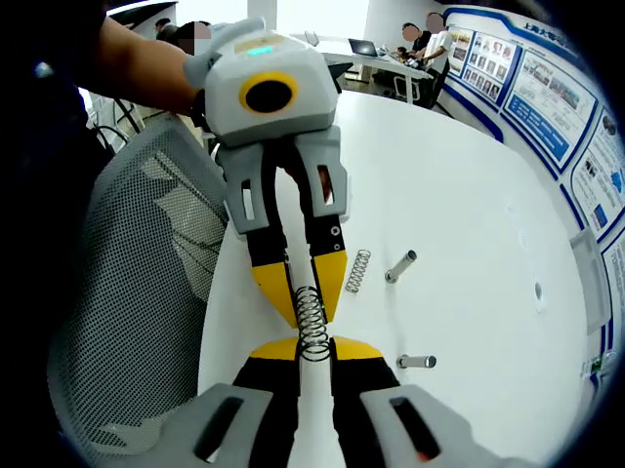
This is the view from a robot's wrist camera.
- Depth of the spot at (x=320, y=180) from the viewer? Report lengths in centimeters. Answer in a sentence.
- In this image, the depth of the spot at (x=320, y=180) is roughly 12.7 cm.
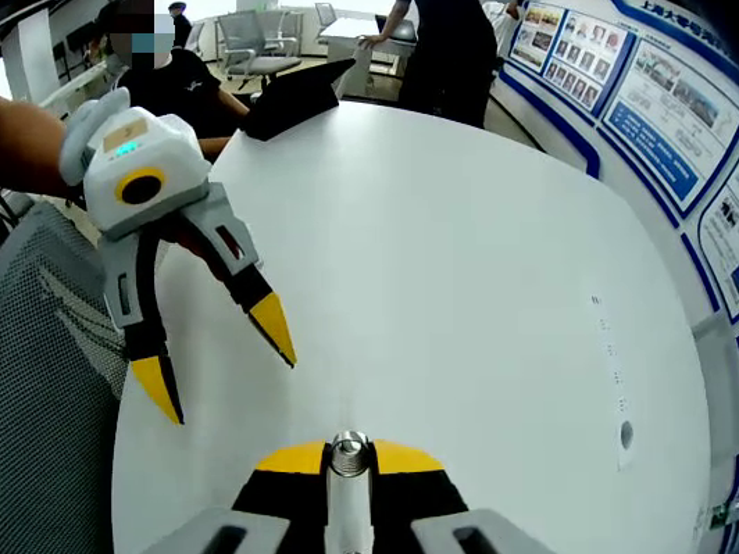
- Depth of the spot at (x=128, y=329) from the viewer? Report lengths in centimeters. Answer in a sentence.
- In this image, the depth of the spot at (x=128, y=329) is roughly 13.1 cm.
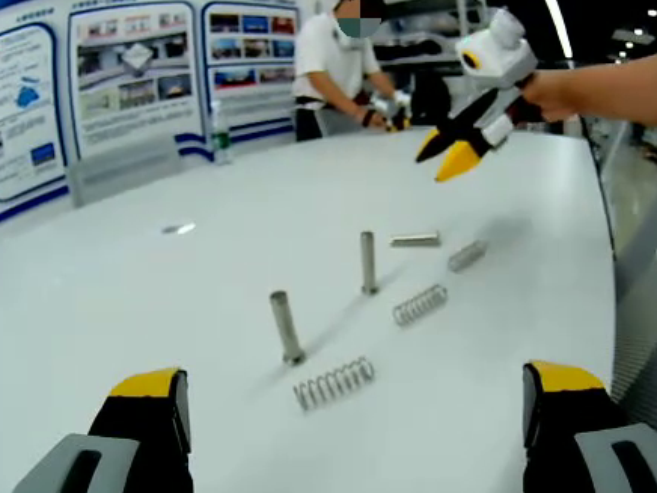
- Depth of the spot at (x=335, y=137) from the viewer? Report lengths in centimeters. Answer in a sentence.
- In this image, the depth of the spot at (x=335, y=137) is roughly 139.4 cm.
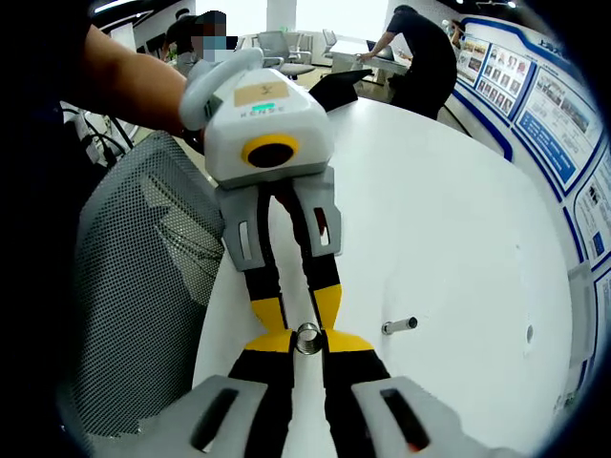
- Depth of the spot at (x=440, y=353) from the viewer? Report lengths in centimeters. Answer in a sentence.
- In this image, the depth of the spot at (x=440, y=353) is roughly 18.7 cm.
